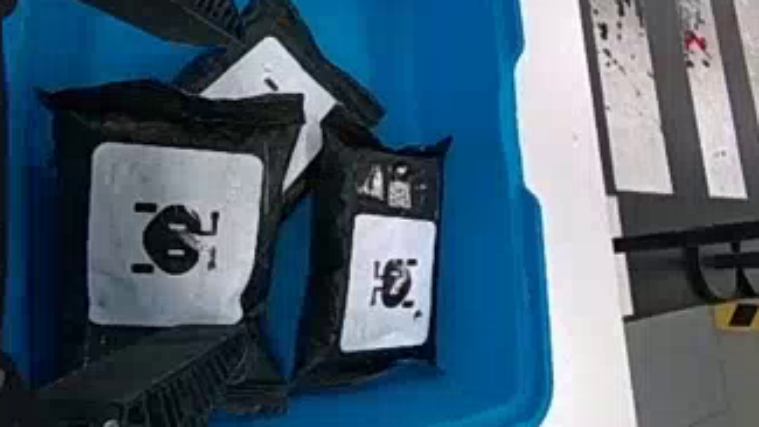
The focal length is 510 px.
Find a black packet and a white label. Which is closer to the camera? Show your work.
Black packet: at (370, 311), depth ≈ 25.1 cm
White label: at (173, 197), depth ≈ 18.6 cm
Comparison: 18.6 < 25.1
Closer: white label
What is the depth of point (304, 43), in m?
0.263
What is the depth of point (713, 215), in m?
2.251
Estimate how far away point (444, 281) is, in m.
0.292
